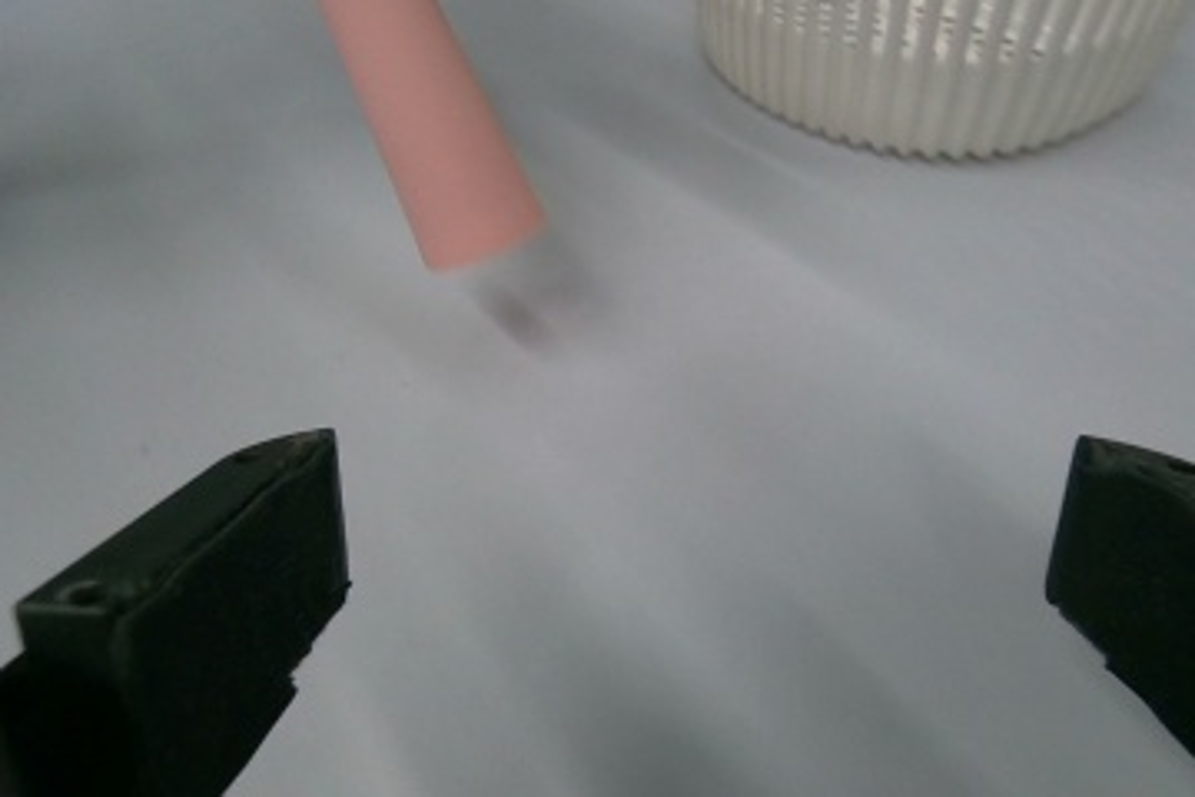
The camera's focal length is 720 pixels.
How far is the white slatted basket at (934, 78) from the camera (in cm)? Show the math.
True size: about 11.7 cm
Edges: (728, 79), (1146, 79)
Apparent size = 1146 - 728 = 418 px
Distance = focal length * true size / apparent size = 720 * 11.7 / 418 = 20.2 cm
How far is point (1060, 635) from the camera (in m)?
0.126
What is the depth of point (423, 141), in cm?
15.5
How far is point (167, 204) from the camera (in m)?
0.251
